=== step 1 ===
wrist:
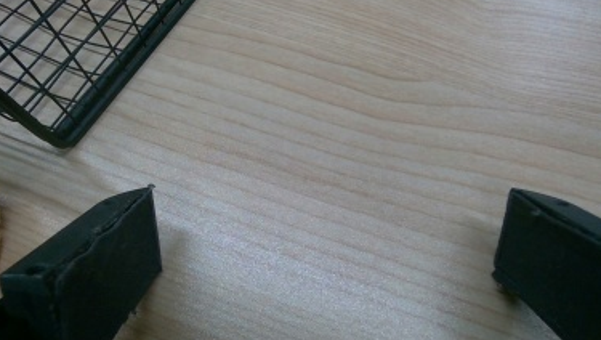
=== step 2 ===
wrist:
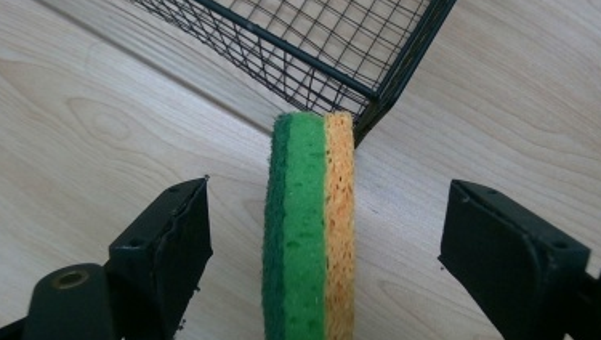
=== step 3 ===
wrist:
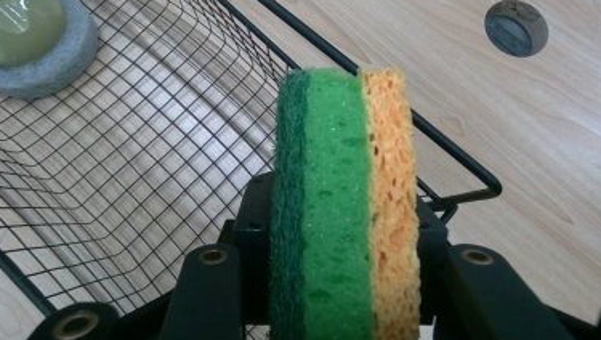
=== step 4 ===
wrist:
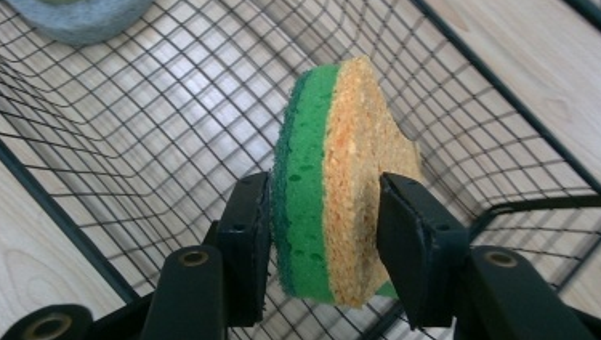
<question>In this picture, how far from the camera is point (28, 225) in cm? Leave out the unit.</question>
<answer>17.8</answer>
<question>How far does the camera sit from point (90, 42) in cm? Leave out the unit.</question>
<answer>19.2</answer>
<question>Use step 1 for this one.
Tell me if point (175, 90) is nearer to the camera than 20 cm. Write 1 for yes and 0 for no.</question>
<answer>1</answer>
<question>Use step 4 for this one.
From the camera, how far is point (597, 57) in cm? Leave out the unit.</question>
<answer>22.1</answer>
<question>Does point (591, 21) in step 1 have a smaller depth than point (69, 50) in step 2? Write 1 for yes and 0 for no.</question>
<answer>1</answer>
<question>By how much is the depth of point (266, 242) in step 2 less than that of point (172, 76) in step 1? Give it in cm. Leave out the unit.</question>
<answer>2.4</answer>
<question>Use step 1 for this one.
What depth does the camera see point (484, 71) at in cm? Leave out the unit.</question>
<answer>12.8</answer>
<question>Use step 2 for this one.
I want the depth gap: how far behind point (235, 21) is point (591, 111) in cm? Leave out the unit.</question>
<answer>7.9</answer>
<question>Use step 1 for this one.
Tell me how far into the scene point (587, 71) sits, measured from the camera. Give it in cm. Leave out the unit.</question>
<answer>12.8</answer>
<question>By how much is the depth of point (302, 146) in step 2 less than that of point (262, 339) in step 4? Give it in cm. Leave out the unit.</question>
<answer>6.7</answer>
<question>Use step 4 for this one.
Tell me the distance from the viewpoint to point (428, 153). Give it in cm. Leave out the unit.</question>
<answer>20.0</answer>
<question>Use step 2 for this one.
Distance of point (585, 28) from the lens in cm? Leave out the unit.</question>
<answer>22.0</answer>
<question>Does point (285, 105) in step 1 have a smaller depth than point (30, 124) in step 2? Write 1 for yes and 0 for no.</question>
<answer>1</answer>
